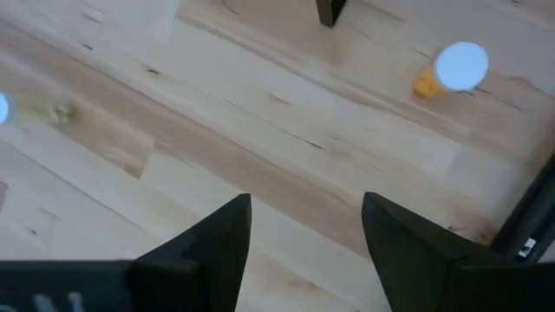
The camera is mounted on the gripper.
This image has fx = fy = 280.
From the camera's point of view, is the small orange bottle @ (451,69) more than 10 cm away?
Yes.
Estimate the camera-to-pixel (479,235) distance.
21.5 cm or so.
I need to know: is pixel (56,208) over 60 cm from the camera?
No.
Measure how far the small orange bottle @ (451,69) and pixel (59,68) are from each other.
Just about 35.0 cm.
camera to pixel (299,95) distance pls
Looks like 23.5 cm.
